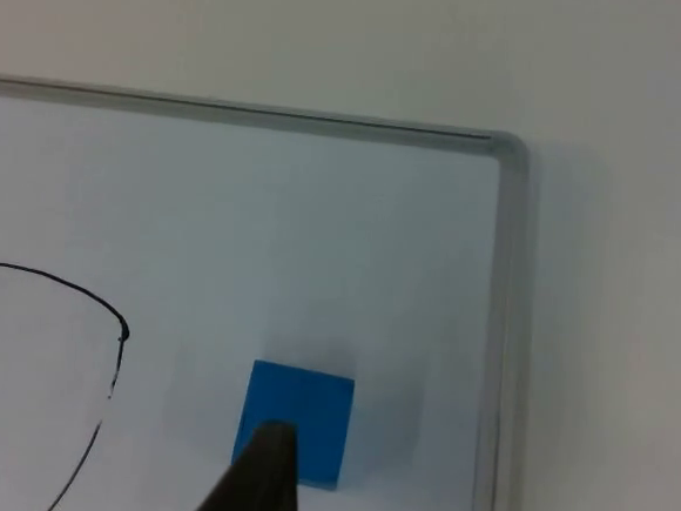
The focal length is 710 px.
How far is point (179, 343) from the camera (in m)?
0.403
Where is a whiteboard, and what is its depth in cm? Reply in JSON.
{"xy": [242, 243], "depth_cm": 42.6}
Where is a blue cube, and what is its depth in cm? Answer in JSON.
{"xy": [312, 399], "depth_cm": 33.9}
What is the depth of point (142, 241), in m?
0.427
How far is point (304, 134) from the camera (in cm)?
45.4
